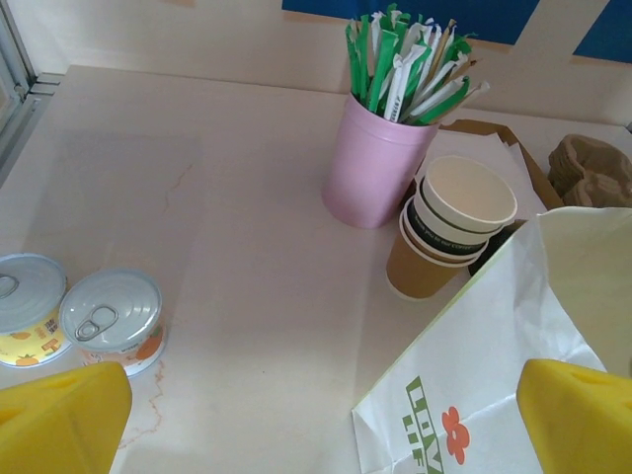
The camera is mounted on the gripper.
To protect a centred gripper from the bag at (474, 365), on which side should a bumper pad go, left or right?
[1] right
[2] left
1
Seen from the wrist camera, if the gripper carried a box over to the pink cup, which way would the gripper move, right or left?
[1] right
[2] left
1
